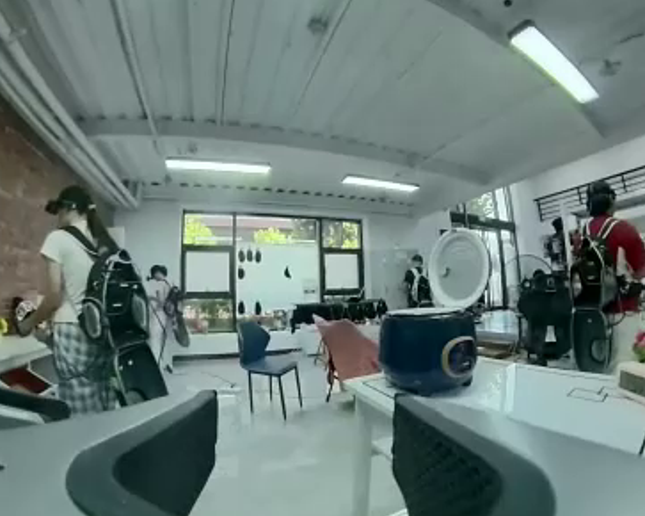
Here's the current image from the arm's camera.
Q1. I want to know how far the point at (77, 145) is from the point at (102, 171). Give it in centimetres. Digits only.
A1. 61.6

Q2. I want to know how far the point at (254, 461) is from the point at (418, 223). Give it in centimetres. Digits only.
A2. 514.1

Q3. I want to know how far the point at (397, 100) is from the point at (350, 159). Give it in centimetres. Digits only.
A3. 113.6

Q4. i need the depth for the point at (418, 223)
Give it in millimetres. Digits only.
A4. 5497

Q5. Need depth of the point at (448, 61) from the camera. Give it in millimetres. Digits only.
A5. 1836

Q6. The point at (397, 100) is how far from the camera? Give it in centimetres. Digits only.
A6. 238.2

